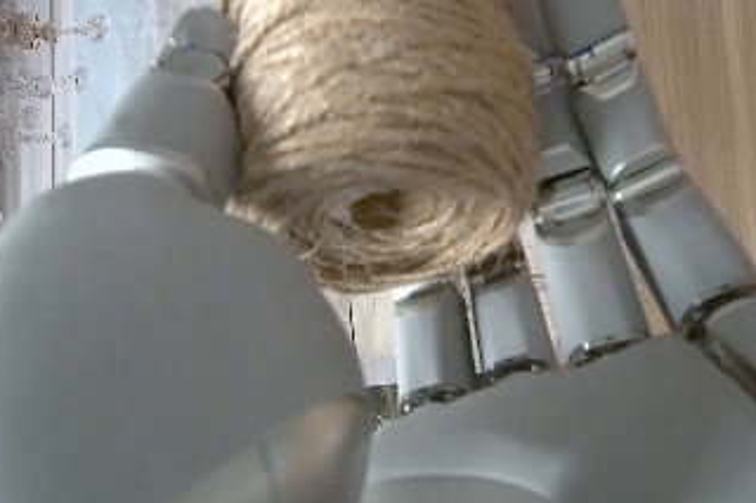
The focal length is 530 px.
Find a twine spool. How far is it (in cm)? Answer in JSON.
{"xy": [383, 79], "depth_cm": 8.3}
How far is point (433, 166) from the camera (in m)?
0.09
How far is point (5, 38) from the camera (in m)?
0.53
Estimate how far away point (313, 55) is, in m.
0.09
